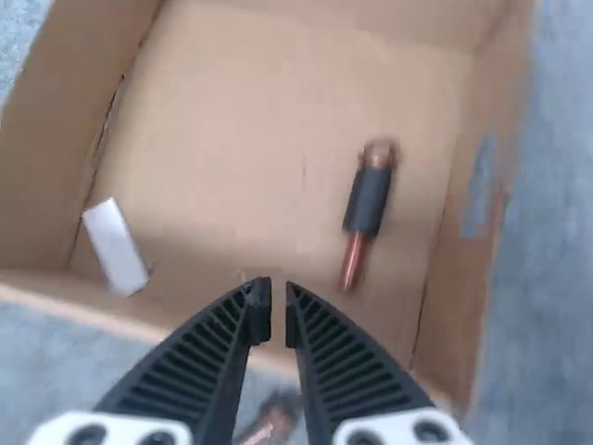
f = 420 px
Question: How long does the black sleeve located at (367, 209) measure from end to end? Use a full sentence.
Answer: The longest visible dimension of the black sleeve located at (367, 209) is 33 millimetres.

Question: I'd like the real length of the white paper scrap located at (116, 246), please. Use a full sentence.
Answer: The estimated length of the white paper scrap located at (116, 246) is 51 millimetres.

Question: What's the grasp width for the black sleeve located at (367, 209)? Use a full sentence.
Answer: The black sleeve located at (367, 209) measures 18 millimetres across.

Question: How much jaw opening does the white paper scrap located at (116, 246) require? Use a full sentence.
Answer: The true width of the white paper scrap located at (116, 246) is 20 millimetres.

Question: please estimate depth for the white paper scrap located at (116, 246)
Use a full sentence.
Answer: Along the camera's viewing axis, the white paper scrap located at (116, 246) is 216 millimetres out.

